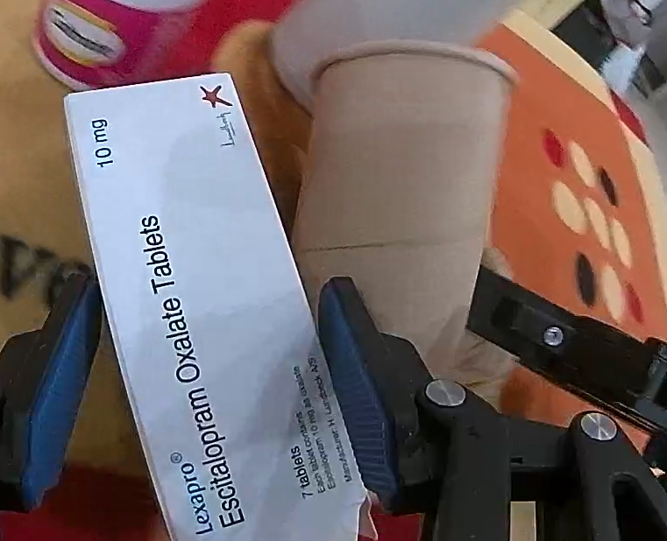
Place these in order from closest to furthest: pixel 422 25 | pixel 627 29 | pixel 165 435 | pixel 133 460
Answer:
pixel 165 435 → pixel 133 460 → pixel 422 25 → pixel 627 29

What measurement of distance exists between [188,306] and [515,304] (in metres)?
0.095

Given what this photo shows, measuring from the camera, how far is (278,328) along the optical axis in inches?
4.76

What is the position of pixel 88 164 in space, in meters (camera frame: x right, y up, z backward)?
(-0.056, 0.023, -0.113)

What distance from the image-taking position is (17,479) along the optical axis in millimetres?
63

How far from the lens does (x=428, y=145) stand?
0.447 ft

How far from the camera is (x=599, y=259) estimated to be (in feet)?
1.088

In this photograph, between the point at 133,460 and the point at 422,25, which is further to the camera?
the point at 422,25

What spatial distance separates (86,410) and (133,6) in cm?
11.1

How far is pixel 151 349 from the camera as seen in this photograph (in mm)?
108

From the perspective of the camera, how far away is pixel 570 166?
1.162ft

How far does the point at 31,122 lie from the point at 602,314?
1.043 feet

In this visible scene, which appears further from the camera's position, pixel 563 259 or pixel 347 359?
pixel 563 259

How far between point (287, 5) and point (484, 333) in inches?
6.79

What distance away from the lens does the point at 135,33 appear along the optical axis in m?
0.136

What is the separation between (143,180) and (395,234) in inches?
2.58

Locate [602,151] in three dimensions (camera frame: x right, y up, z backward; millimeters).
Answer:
(233, 86, -413)

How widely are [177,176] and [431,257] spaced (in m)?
0.069

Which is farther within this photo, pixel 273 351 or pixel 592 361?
pixel 592 361

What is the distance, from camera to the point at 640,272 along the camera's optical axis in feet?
1.233

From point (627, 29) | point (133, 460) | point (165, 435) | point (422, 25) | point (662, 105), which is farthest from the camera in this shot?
point (662, 105)

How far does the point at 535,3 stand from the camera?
154.2 centimetres

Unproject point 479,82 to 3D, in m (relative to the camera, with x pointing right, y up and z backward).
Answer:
(0.041, 0.048, -0.138)
